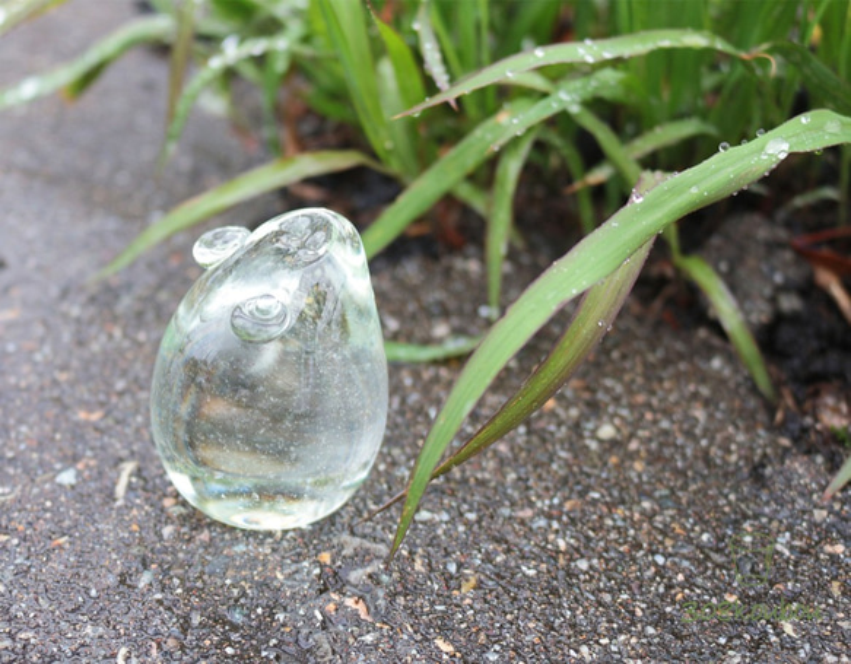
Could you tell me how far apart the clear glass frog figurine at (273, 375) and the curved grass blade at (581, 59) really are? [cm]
10.9 centimeters.

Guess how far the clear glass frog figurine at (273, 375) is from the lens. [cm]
30.5 centimeters.

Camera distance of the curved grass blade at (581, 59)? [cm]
34.4 centimeters.

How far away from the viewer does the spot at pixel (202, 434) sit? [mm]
309 millimeters.

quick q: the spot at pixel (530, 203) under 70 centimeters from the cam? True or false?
True.

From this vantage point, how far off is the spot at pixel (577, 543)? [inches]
13.2 inches.

